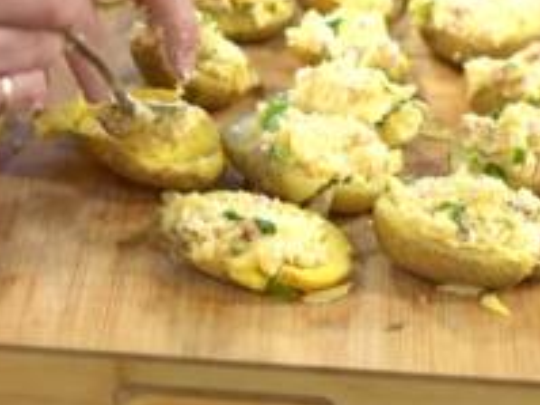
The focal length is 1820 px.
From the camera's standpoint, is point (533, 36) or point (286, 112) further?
point (533, 36)

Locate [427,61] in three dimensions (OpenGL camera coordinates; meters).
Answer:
(0.12, 0.11, -1.44)

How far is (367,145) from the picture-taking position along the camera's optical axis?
46.9 inches

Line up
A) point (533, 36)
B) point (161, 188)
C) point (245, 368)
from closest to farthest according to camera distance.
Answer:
point (245, 368) < point (161, 188) < point (533, 36)

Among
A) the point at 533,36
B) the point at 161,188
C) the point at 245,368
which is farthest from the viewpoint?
the point at 533,36

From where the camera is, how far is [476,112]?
52.9 inches

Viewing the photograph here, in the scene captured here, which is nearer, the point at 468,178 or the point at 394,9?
the point at 468,178

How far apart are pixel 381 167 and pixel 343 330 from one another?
17cm

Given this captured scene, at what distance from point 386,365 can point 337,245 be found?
4.4 inches

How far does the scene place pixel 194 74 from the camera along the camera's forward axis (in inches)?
51.4

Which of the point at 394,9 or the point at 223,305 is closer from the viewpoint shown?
the point at 223,305

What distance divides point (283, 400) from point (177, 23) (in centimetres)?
35

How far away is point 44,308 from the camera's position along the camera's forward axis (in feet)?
3.45

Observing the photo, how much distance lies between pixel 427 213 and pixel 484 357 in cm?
11

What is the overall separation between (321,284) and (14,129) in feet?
1.02

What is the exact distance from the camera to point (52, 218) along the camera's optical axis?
1159 mm

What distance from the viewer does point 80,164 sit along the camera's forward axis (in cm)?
124

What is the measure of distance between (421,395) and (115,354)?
0.56 ft

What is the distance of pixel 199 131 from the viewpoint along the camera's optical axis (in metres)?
1.21

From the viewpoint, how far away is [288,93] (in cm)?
129

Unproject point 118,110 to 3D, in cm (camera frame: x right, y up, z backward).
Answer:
(-10, 6, -121)

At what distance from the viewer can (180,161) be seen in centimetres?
119

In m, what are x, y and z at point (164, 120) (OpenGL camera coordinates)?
(-0.07, 0.05, -1.20)
